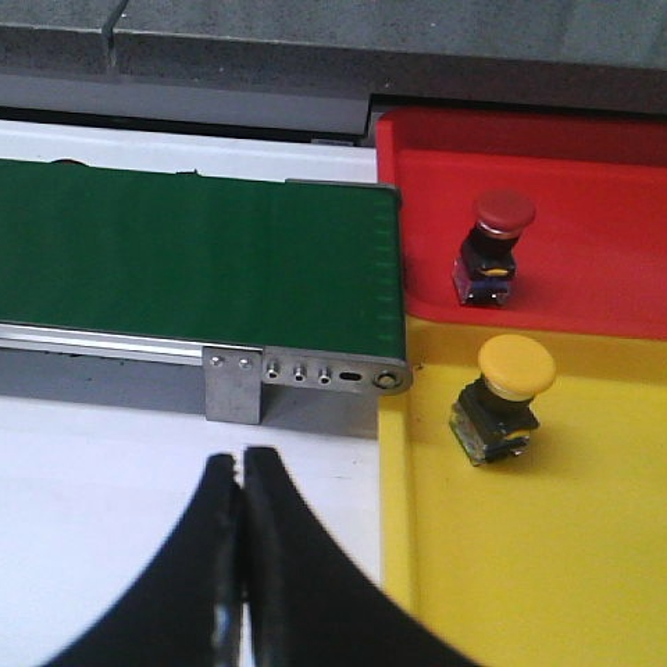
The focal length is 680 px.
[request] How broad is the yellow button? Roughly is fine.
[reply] 4 cm
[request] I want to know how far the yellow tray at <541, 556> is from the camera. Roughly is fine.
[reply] 36 cm
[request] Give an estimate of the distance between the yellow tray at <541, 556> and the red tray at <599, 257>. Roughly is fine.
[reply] 25 cm
